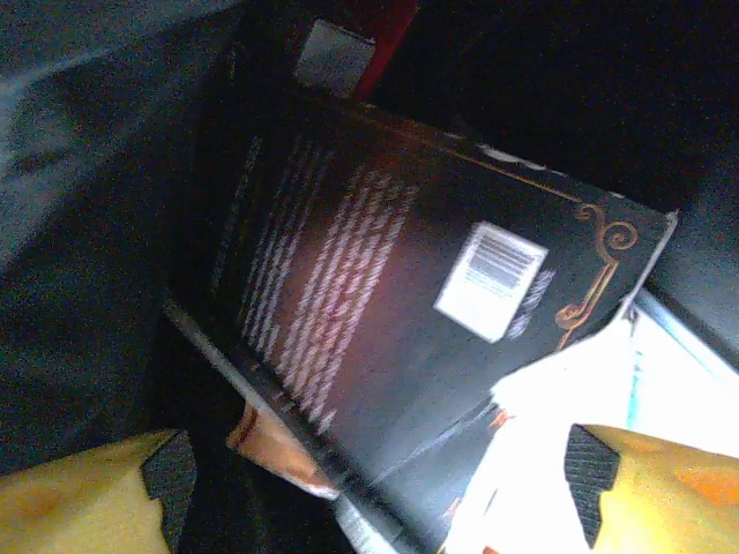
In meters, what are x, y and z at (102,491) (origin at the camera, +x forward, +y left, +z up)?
(0.066, 0.040, -0.032)

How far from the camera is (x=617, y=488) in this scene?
75 millimetres

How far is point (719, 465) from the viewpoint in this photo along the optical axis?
0.071 meters

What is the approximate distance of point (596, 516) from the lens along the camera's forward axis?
0.270 ft

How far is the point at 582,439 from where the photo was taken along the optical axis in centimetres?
8.6

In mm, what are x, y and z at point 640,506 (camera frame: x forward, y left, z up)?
(69, -41, -36)

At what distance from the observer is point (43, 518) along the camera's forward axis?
6.0 cm

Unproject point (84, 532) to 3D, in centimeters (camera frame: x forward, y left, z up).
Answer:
(6.1, 4.0, -3.5)

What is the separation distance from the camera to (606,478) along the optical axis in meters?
0.078

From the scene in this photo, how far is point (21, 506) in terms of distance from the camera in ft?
0.213

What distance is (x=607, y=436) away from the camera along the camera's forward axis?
8.2cm

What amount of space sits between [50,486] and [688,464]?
0.101 m

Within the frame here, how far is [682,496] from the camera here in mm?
62
